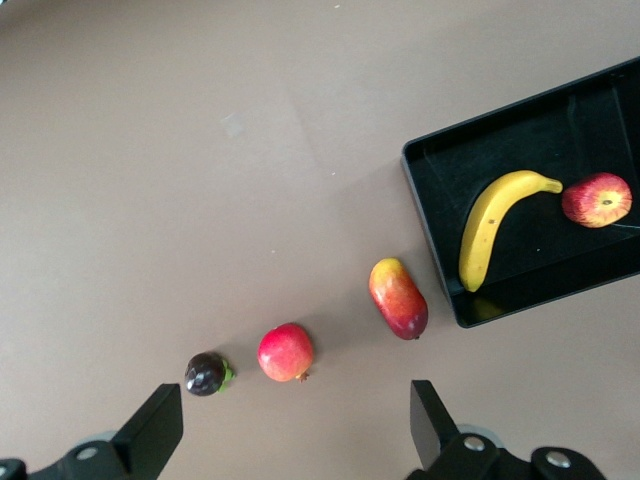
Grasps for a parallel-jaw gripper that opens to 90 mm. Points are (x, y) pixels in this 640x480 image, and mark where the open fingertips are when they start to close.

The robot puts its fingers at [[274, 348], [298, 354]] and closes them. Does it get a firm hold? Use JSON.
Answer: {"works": false, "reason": "too_narrow"}

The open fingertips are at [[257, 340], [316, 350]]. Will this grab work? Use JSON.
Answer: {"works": true}

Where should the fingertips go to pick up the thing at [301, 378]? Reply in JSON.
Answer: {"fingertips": [[257, 341], [315, 360]]}

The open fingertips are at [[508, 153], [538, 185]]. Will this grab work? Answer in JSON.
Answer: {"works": false, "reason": "finger_hits_object"}

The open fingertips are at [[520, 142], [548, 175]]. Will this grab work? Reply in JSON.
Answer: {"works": false, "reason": "finger_hits_object"}

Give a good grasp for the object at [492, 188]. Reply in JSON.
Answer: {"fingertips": [[466, 201], [500, 228]]}

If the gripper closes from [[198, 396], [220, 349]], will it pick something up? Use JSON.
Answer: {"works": true}

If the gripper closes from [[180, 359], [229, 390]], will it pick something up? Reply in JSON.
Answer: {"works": true}

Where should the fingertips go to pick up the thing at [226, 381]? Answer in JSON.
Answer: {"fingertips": [[181, 361], [233, 384]]}

